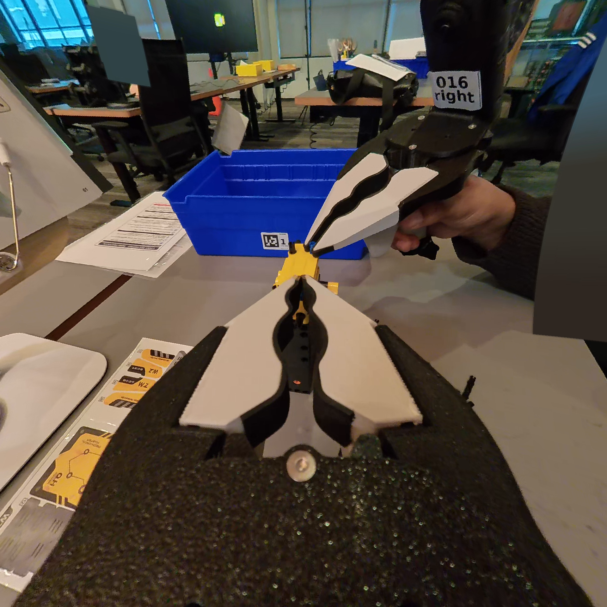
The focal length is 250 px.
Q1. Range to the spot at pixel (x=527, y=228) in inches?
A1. about 10.3 inches

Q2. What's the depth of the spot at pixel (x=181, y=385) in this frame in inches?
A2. about 2.9 inches

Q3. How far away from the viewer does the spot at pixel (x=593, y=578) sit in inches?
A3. about 6.2 inches

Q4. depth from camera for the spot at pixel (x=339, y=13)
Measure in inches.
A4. about 193.5 inches

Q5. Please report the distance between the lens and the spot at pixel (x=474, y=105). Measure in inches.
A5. about 7.4 inches

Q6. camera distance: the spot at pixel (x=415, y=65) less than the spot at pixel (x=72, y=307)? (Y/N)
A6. N

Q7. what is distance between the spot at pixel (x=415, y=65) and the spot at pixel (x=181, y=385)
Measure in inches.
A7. about 95.3 inches

